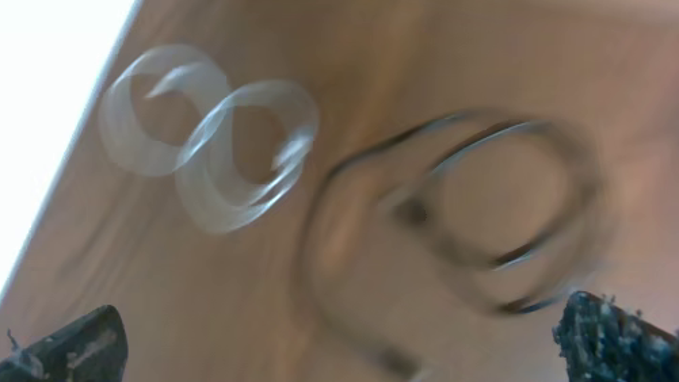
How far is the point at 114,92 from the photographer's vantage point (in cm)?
48.4

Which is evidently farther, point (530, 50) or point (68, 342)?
point (530, 50)

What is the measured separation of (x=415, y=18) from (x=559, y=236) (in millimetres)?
217

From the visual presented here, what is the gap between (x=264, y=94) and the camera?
0.419m

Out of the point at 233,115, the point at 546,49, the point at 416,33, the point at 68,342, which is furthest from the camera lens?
the point at 233,115

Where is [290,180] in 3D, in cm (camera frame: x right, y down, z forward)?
(-4.4, -0.9, 39.2)

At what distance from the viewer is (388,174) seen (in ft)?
1.199

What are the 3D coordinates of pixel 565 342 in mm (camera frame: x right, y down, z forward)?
(49, 33, 96)

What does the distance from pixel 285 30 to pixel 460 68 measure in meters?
0.174

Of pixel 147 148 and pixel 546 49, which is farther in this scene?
pixel 147 148

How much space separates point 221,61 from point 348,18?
13.7 centimetres

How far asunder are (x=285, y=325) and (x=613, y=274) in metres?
0.247

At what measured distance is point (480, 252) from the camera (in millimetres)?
331

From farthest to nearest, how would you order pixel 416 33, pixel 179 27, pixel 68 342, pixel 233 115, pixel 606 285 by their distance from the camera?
pixel 179 27 → pixel 233 115 → pixel 416 33 → pixel 606 285 → pixel 68 342

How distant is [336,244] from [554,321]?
0.556 ft

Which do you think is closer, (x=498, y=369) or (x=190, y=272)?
(x=498, y=369)

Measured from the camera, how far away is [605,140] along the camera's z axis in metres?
0.320

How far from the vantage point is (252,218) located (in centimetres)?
39.6

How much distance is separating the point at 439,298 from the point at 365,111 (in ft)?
0.547

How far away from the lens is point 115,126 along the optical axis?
47.3 centimetres

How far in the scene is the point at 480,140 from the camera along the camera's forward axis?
347mm

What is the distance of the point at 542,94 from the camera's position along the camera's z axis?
34.0 cm

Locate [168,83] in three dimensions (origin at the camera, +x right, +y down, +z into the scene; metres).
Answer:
(-0.181, -0.114, 0.461)
